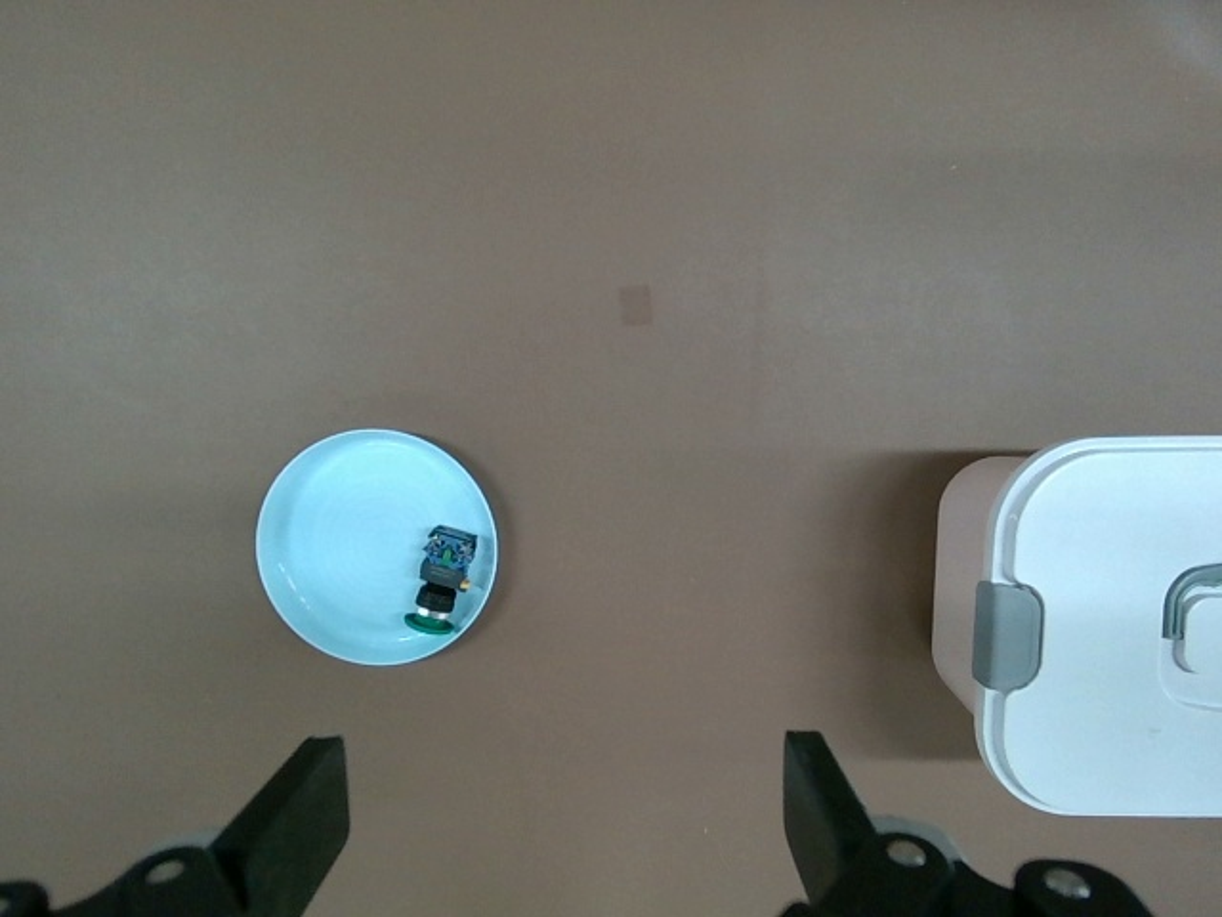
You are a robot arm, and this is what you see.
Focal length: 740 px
Sliding the camera sideways to centre the white box at column 1127, row 631, which way should it move, left or right?
A: left
B: right
B

Which half of the photo, left or right, would you crop off to keep the light blue plate at column 335, row 545?
A: left
B: right
B

